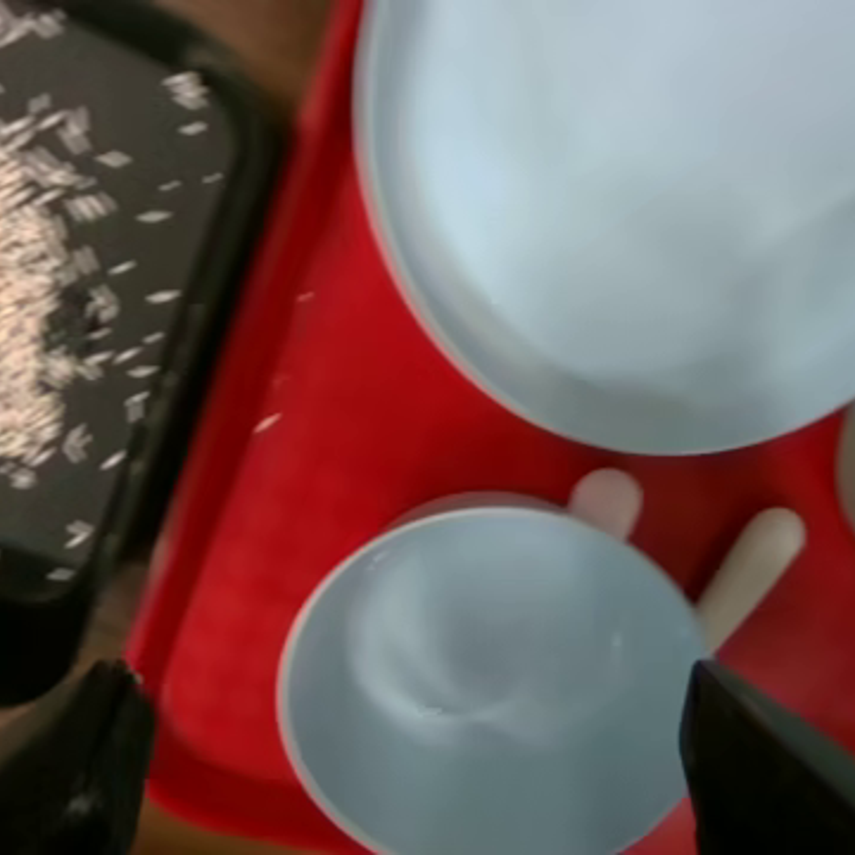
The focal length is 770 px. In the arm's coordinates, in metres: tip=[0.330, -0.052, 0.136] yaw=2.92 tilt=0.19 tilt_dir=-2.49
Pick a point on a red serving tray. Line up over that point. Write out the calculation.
Red serving tray: pixel (350, 431)
Going straight down, the gripper lands at: (356, 394)
Gap right in the picture ~ -0.001 m
Gap up in the picture ~ -0.012 m
Picture right, in the arm's axes = (cos(yaw), sin(yaw)) = (cos(2.92), sin(2.92)) = (-0.976, 0.220)
Picture up, in the arm's axes = (-sin(yaw), cos(yaw)) = (-0.220, -0.976)
Move = gap right * picture right + gap up * picture up = -0.001 * (-0.976, 0.220) + (-0.012) * (-0.220, -0.976) = (0.004, 0.011) m
New position = tip + move = (0.330, -0.052) + (0.004, 0.011) = (0.334, -0.041) m
Length of the move = sqrt(0.004**2 + 0.011**2) = 0.012 m
Lined up before the move (within 0.02 m)? 0.012 < 0.02, so yes
